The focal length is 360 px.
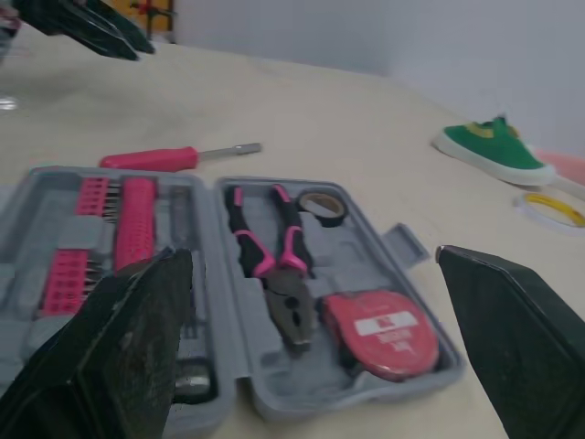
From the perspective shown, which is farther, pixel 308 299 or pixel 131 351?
pixel 308 299

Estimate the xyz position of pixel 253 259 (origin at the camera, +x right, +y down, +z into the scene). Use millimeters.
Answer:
(-25, 22, 222)

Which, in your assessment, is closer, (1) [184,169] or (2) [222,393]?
(2) [222,393]

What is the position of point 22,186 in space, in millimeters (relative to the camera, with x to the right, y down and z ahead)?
(-177, -24, 232)

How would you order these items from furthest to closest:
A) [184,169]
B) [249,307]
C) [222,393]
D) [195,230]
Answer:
[184,169] > [195,230] > [249,307] > [222,393]

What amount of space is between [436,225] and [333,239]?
0.133 metres

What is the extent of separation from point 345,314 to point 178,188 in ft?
0.517

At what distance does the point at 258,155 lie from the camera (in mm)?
388

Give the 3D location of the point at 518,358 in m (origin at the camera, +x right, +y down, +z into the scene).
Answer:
(0.042, 0.025, 0.066)

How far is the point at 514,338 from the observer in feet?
0.220

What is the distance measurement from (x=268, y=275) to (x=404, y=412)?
10.2 cm

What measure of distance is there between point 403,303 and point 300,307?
0.065m

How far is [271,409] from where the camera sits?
0.496ft

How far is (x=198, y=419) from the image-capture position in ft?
0.466

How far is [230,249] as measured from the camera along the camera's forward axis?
227 mm

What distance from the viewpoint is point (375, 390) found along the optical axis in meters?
0.171

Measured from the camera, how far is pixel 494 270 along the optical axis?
7.3 cm

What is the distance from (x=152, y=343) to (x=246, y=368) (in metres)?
0.105

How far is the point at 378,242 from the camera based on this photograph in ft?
0.914

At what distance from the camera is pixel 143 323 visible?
0.218 feet

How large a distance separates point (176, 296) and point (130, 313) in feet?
0.082

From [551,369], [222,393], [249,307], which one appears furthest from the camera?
[249,307]

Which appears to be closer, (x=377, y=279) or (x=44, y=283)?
(x=44, y=283)
